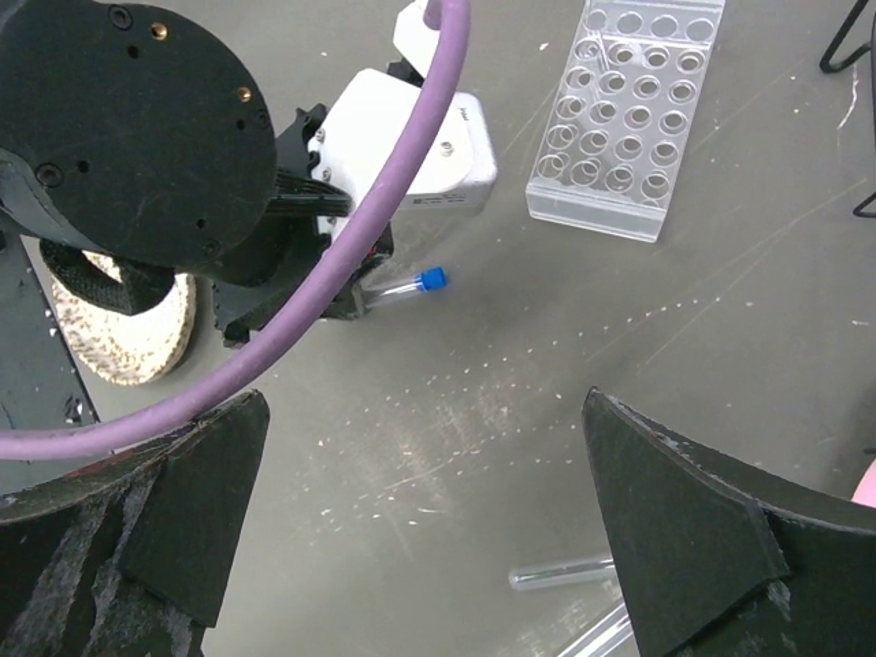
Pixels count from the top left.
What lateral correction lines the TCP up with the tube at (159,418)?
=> 59 millimetres left
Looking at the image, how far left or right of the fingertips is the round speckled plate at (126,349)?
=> 218 millimetres left
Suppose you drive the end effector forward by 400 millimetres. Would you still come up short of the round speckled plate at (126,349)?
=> no
